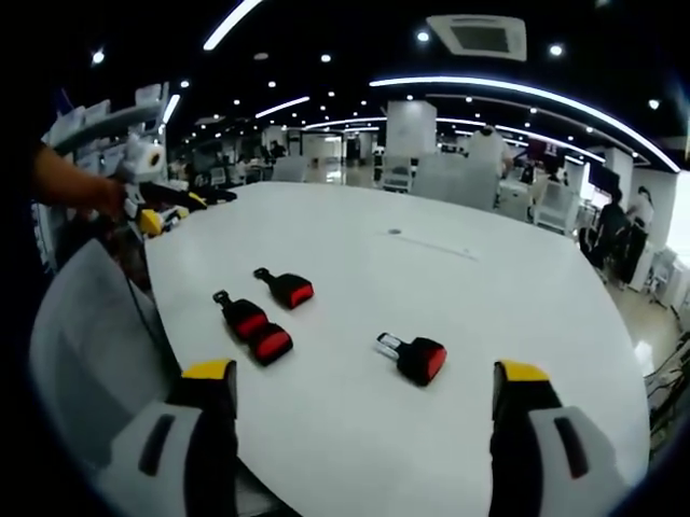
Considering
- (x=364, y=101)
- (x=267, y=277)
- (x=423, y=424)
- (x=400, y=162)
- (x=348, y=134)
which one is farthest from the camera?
(x=348, y=134)

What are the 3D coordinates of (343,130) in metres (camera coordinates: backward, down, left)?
(-5.746, -3.831, 0.265)

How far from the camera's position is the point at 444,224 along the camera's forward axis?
2.466ft

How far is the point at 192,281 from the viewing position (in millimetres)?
405

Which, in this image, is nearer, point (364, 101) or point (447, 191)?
point (447, 191)

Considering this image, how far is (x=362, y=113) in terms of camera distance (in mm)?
5379

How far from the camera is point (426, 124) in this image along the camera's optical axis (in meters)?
4.18

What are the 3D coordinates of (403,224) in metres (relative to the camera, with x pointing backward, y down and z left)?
(-0.730, -0.129, -0.169)

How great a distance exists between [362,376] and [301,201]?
922 millimetres

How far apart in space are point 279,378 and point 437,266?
0.39 metres

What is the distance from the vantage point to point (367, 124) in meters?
5.50

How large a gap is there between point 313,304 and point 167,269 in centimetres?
42.9

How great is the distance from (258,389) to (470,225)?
0.82m

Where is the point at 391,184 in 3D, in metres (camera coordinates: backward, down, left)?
(-2.983, -1.094, -0.545)

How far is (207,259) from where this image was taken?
49.8 centimetres

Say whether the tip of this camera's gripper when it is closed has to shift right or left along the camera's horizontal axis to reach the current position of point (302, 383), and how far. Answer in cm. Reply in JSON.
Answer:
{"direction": "left", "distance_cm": 6.1}

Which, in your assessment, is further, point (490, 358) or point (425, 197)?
point (425, 197)

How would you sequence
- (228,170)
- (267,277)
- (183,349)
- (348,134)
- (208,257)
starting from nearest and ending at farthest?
(183,349) < (267,277) < (208,257) < (228,170) < (348,134)

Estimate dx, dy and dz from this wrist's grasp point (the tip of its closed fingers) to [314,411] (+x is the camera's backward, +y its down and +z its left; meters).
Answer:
(-0.069, 0.091, 0.043)

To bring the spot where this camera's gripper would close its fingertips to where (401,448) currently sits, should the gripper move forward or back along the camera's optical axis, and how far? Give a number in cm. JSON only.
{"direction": "forward", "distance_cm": 3.1}

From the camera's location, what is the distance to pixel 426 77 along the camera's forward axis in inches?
117.73

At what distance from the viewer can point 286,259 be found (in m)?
0.50

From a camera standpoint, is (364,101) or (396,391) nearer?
(396,391)

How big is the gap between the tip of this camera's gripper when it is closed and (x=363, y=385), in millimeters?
126

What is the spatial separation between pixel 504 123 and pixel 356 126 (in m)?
4.17

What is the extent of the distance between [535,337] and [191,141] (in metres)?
7.06

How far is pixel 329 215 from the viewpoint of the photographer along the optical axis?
2.651 feet
